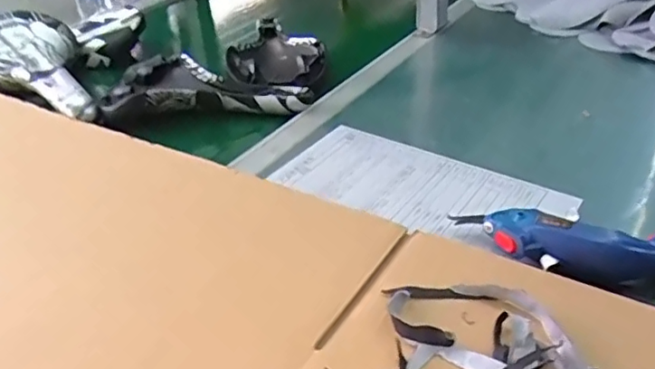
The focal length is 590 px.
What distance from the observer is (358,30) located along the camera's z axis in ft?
6.457

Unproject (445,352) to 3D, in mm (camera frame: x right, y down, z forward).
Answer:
(82, 117, 404)

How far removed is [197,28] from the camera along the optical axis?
128.0 cm

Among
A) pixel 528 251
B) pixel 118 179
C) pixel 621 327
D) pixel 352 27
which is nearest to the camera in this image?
pixel 621 327

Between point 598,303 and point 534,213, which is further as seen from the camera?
point 534,213

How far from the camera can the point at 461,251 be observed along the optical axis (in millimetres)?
486

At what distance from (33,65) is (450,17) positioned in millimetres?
643

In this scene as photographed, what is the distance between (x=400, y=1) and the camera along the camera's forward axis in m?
1.760

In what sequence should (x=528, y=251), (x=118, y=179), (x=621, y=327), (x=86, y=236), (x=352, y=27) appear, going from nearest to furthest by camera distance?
(x=621, y=327) → (x=528, y=251) → (x=86, y=236) → (x=118, y=179) → (x=352, y=27)

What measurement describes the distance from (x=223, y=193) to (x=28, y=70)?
1.283 feet

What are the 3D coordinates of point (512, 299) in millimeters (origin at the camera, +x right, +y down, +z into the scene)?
(140, 87, 431)

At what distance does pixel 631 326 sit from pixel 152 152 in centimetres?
50.0

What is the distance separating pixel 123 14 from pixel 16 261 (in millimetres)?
533

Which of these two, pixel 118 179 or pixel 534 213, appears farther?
pixel 118 179

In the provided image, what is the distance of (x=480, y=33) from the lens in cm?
98.8

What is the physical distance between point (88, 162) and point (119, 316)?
0.227 meters

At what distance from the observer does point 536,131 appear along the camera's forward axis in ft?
3.112

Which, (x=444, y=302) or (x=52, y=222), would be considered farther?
(x=52, y=222)

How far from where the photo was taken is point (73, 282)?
1.729 ft

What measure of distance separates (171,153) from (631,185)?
0.707m

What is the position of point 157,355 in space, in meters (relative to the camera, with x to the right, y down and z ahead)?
(-0.120, 0.123, 0.441)

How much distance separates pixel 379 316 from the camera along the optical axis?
438 mm

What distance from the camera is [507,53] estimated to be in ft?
3.026
